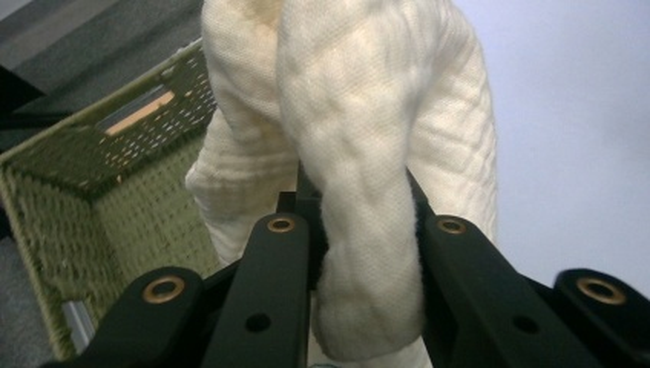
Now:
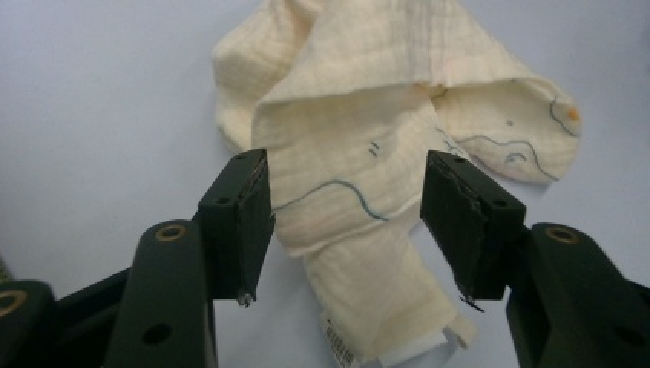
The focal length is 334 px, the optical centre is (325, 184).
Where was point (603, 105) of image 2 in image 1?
[626, 144]
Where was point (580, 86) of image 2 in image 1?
[613, 132]
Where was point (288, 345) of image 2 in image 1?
hidden
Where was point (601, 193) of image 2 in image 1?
[614, 191]
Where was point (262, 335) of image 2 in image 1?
hidden
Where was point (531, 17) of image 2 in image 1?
[590, 90]
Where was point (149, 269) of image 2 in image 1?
on the gripper
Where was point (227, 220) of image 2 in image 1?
on the gripper
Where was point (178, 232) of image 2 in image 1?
on the gripper
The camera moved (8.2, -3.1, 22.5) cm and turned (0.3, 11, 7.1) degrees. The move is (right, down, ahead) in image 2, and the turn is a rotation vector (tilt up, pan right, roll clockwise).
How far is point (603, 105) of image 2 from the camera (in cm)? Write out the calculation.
Same point in image 1: (626, 144)
Lens distortion: small
With the camera's turn undone = (626, 144) rotated by (-0.3, -11, -7.1) degrees = (520, 123)
Shift in x = 520 - 603 = -83 px
Pixels from centre = 520 - 325 = 195 px
Depth = (focal length × move right - pixels from centre × move ahead) / shift = (334 × 8.2 - 195 × 22.5) / (-83) = (2738.8 - 4387.5) / (-83) = -1648.7 / (-83) = 19.9 cm
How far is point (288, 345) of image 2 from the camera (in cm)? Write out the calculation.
Same point in image 1: hidden, so can't triangulate
Depth by eye ≈ 15.8 cm
